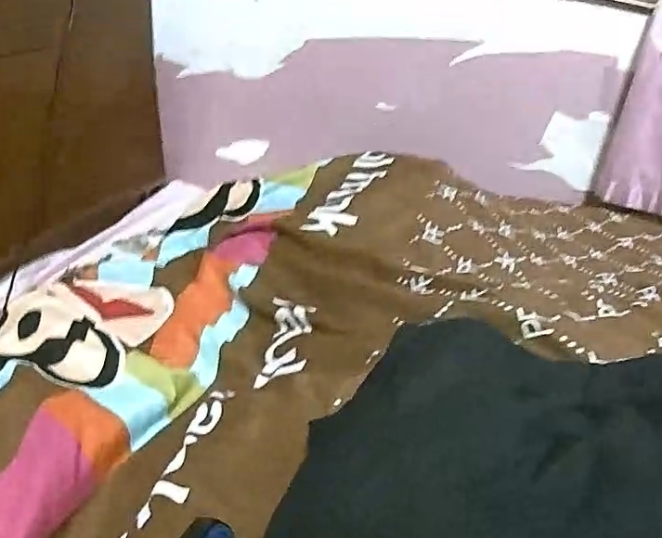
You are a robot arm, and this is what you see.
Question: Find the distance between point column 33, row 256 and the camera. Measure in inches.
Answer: 34

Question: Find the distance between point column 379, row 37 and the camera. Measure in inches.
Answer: 43

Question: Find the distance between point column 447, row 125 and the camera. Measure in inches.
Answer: 44

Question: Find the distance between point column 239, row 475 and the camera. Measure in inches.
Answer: 14

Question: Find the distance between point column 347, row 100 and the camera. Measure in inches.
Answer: 46

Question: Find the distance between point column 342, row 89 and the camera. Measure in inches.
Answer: 45

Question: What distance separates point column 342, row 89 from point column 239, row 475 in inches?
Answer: 38

